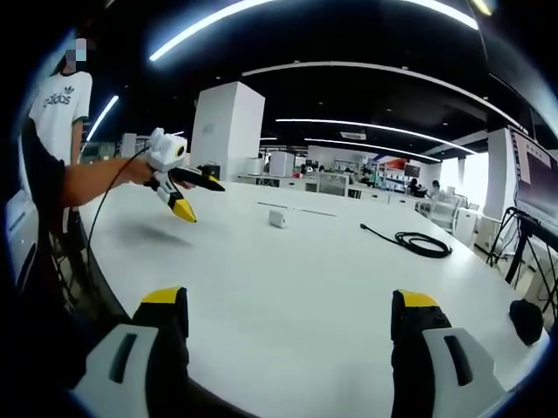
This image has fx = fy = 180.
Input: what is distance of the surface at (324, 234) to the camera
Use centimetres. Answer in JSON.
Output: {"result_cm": 40.9}
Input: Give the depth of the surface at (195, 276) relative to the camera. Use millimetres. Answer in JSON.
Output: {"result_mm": 198}
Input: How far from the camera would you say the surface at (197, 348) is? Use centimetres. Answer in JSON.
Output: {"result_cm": 10.0}
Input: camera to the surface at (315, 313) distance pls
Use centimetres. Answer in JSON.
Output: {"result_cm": 16.2}
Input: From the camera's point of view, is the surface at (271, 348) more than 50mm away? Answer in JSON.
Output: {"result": true}
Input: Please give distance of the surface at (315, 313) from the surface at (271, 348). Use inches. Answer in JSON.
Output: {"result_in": 2.4}
